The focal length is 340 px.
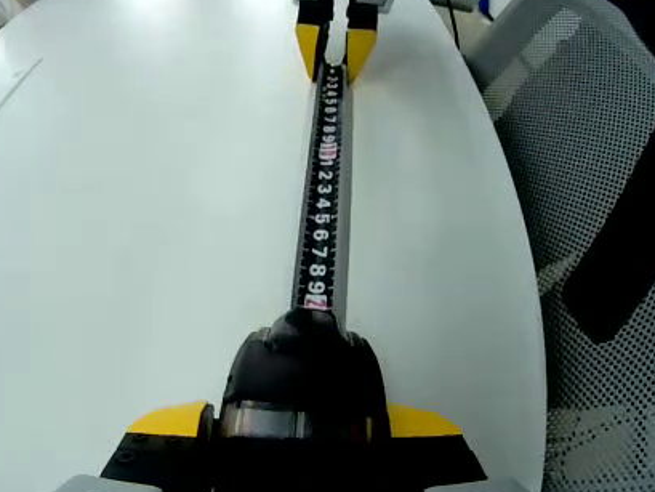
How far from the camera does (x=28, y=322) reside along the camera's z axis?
153 mm

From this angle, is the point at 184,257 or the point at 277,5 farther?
the point at 277,5

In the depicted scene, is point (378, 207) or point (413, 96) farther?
point (413, 96)

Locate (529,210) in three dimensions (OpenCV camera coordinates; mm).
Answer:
(166, -29, 243)

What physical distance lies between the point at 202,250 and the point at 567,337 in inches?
9.44

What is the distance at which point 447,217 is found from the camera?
210mm

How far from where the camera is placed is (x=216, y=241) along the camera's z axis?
19.1 centimetres

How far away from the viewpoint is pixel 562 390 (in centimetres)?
16.6

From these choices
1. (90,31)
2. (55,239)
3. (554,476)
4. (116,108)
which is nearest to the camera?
(554,476)

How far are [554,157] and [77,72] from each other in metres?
0.514

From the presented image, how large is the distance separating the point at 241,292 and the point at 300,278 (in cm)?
3.3

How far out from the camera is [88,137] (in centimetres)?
23.4

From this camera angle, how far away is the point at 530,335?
0.176 metres

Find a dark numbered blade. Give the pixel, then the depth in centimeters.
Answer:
(322, 181), 20.7 centimeters

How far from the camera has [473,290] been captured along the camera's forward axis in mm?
187

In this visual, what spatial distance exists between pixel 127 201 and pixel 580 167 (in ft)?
1.083

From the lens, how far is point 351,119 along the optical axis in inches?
9.65

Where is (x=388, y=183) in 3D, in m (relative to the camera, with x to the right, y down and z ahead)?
(0.040, -0.041, 0.219)

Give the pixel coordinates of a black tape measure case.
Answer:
(300, 438)
